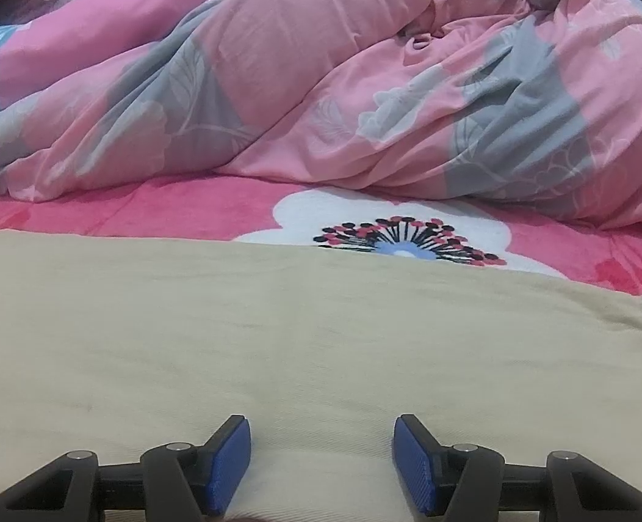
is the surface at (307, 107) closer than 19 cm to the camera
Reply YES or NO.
NO

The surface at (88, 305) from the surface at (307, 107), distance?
Roughly 28.7 cm in a straight line.

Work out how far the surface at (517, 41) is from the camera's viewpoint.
Estimated at 38.9 cm.

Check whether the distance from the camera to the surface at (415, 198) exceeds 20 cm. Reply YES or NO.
YES

